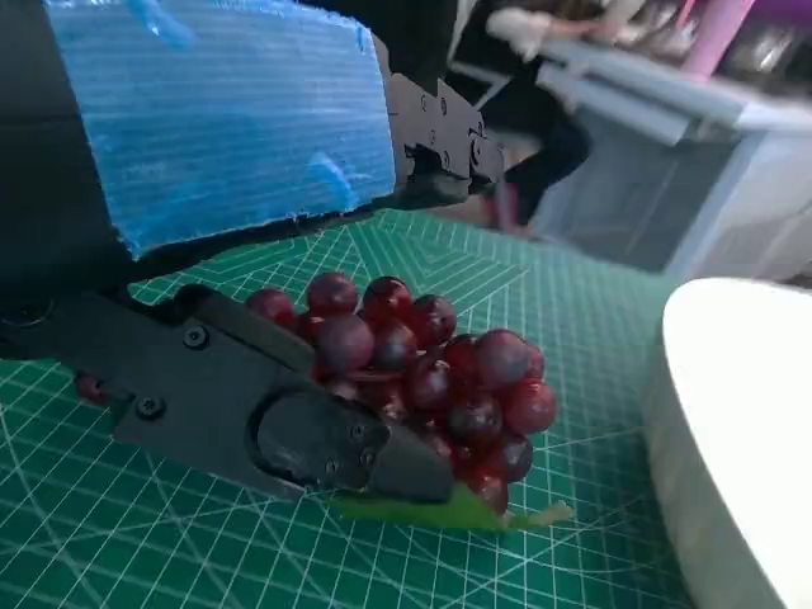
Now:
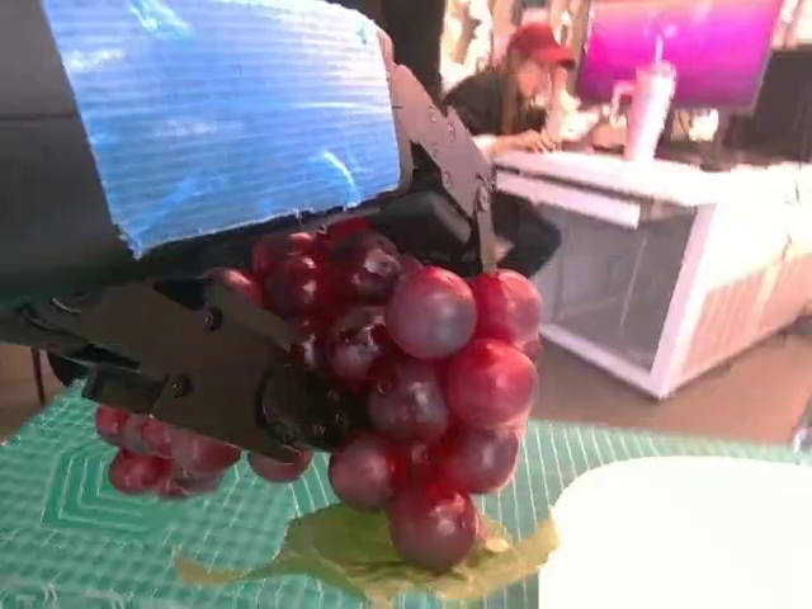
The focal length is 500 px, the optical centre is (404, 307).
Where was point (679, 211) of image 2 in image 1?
[724, 136]
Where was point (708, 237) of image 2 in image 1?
[746, 170]
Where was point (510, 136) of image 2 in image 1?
[565, 23]
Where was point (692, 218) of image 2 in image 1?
[731, 149]
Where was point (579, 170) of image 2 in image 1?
[631, 74]
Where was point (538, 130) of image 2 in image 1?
[596, 22]
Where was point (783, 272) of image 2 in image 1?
[799, 227]
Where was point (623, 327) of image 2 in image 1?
[633, 250]
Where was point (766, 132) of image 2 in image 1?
out of view
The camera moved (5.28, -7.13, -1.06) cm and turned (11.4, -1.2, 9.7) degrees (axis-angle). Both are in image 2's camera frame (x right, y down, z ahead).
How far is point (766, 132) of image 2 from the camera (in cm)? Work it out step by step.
Same point in image 1: out of view, so can't triangulate
Depth by eye ≈ 192.3 cm
